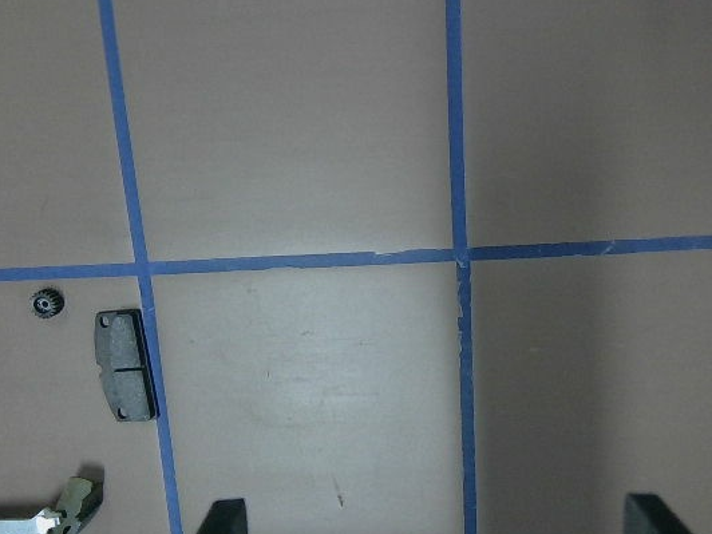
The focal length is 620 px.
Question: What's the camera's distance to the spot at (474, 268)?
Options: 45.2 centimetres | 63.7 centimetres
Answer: 45.2 centimetres

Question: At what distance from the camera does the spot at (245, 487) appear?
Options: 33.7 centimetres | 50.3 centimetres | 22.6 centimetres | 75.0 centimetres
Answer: 50.3 centimetres

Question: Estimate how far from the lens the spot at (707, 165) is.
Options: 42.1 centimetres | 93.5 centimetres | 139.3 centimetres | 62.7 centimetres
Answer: 42.1 centimetres

